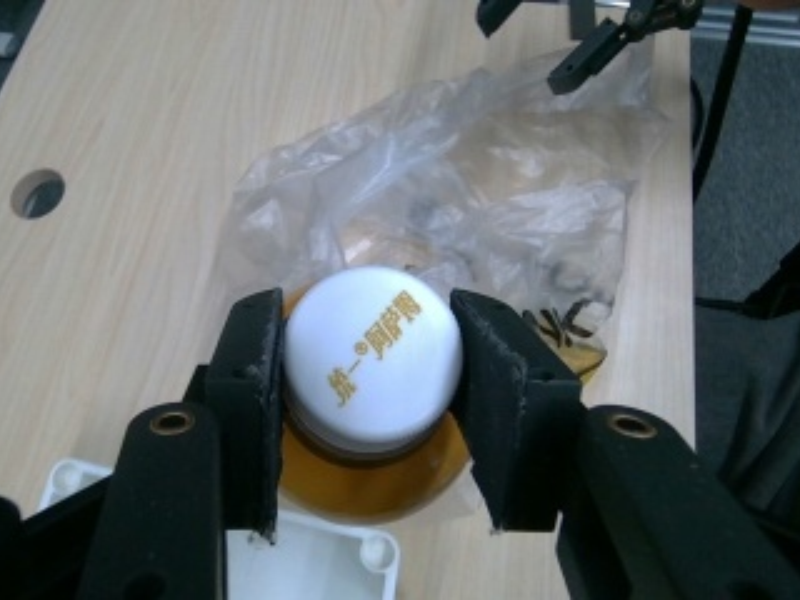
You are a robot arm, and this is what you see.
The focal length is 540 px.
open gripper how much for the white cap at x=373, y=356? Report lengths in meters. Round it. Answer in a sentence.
The real-world width of the white cap at x=373, y=356 is close to 0.03 m.
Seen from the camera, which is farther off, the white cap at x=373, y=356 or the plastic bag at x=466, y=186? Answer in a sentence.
Between the white cap at x=373, y=356 and the plastic bag at x=466, y=186, the one lying at greater depth is the plastic bag.
